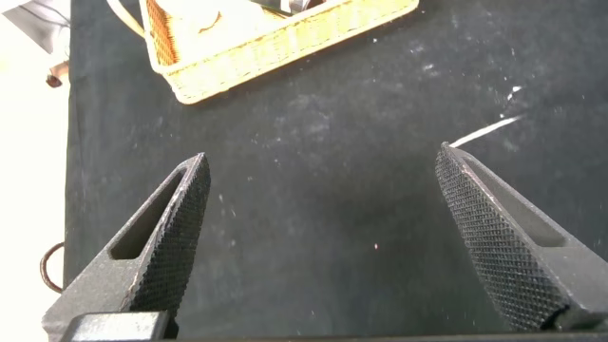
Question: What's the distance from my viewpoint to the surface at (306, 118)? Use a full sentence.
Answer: The surface at (306, 118) appears at a camera distance of 409mm.

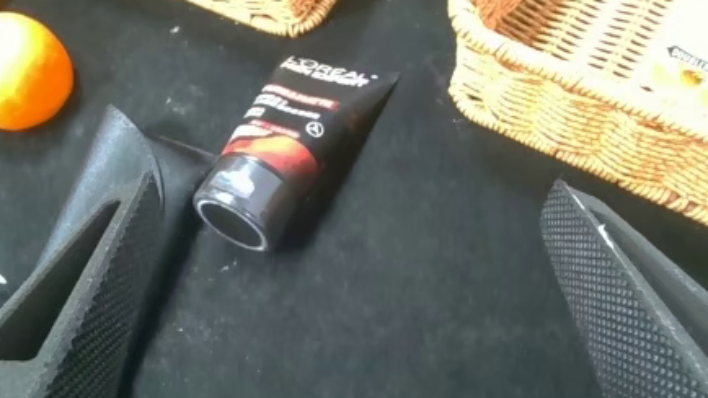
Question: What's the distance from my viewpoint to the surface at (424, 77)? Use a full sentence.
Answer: The surface at (424, 77) appears at a camera distance of 313mm.

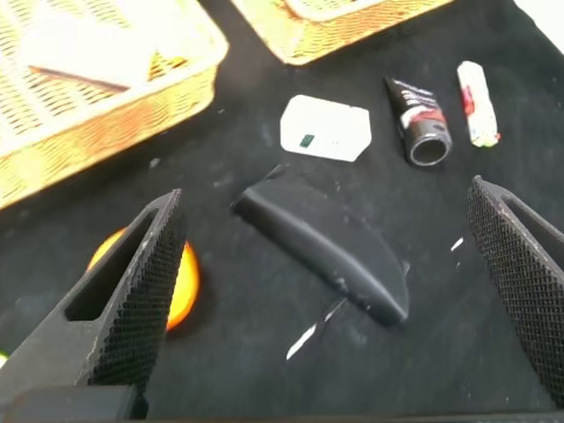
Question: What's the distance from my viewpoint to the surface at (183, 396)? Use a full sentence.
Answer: The surface at (183, 396) appears at a camera distance of 274mm.

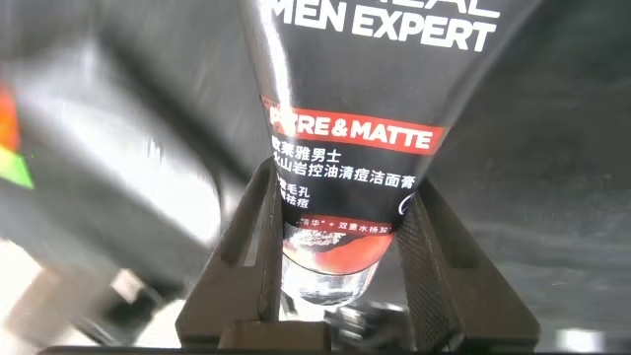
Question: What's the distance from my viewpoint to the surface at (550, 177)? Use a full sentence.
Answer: The surface at (550, 177) appears at a camera distance of 176mm.

